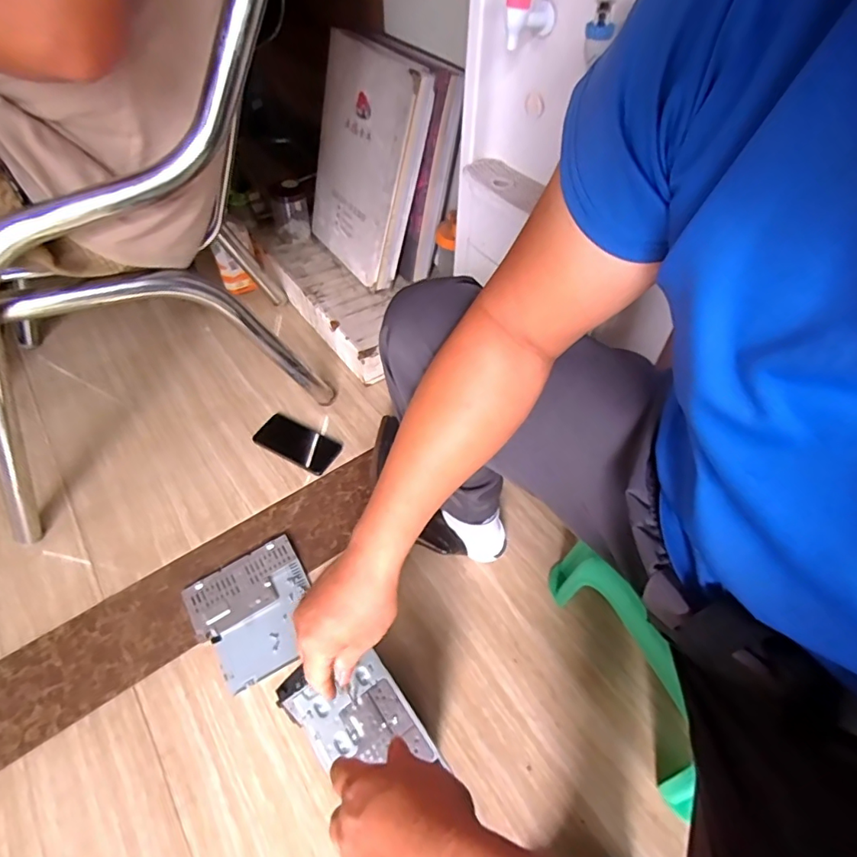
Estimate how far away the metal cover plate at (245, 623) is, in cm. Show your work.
Opposite edges: (196, 637), (307, 574)
Actual span ≈ 19.9 cm
Apparent span = √((307 − 196)² + (637 − 574)²) = 128 px
Focal length ≈ 510 px
Depth = focal length × actual span ÷ apparent span = 510 × 19.9 ÷ 128 = 79.3 cm
